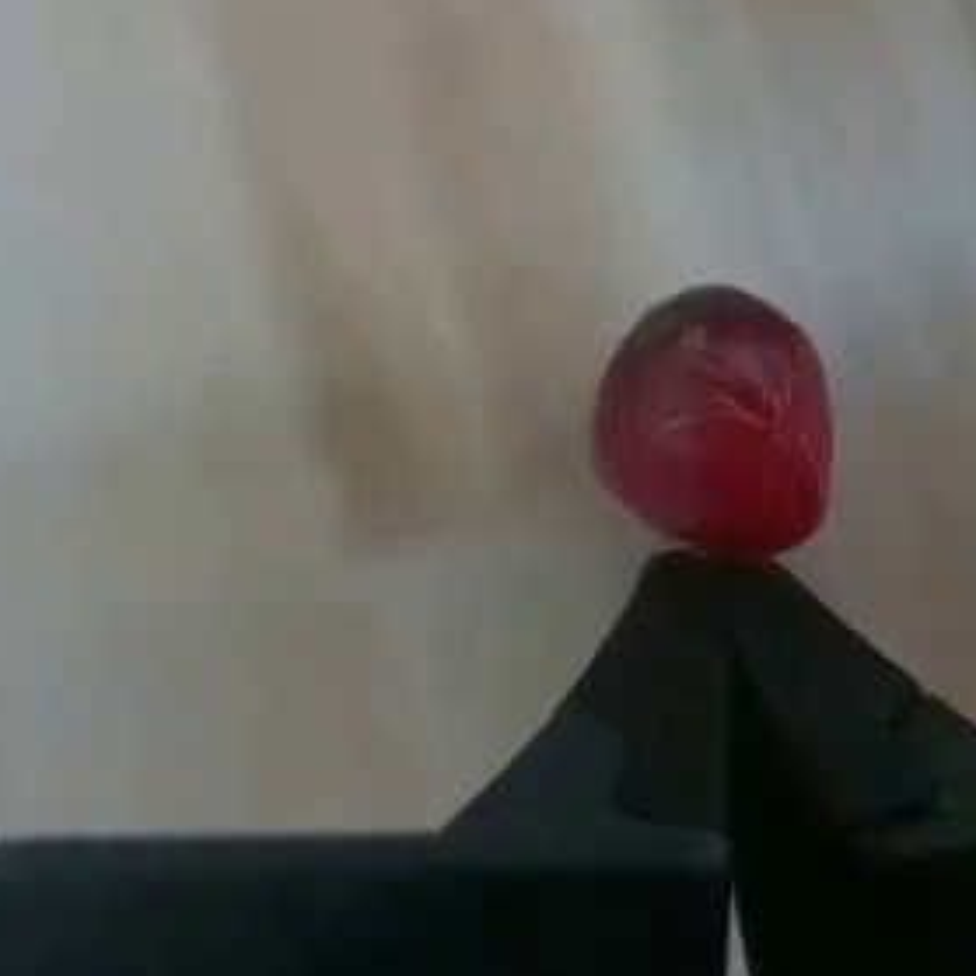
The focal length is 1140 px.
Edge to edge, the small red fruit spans 2.2 centimeters.
